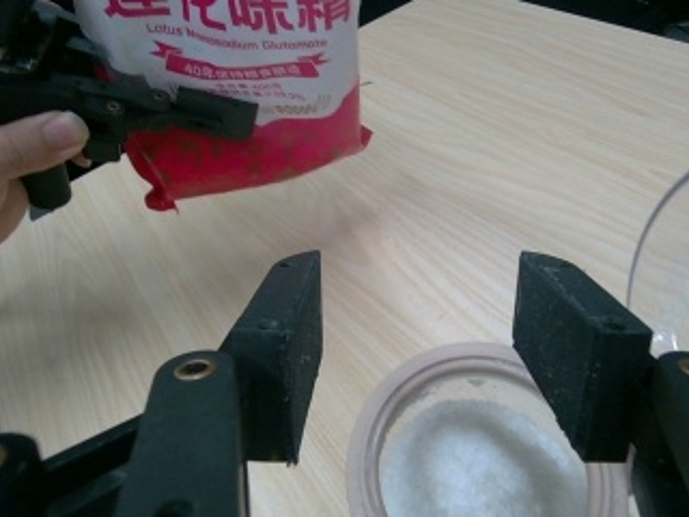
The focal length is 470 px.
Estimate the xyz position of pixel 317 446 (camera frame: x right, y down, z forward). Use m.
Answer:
(-0.013, 0.097, 0.241)

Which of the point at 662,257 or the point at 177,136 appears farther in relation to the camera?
the point at 177,136

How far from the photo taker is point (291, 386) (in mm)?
76

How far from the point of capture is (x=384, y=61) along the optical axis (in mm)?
483

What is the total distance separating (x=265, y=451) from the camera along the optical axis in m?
0.078

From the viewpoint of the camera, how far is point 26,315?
35.2 cm

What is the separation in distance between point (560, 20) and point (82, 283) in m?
0.500

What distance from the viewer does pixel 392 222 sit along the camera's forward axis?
13.01 inches

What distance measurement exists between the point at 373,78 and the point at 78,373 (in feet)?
1.172

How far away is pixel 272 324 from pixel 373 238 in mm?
254

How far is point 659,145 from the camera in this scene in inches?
12.56

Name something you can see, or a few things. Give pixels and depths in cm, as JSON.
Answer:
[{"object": "jar", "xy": [485, 453], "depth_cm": 14.7}, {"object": "bag", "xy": [237, 74], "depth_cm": 23.1}]

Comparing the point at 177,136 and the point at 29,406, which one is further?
the point at 29,406

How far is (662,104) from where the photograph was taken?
346 millimetres

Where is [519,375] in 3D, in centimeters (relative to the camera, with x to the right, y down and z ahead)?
(5.7, 3.8, 14.7)

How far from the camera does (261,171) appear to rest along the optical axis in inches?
10.91

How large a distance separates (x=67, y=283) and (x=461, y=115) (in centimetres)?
34.0

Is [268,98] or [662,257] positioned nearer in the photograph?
[662,257]
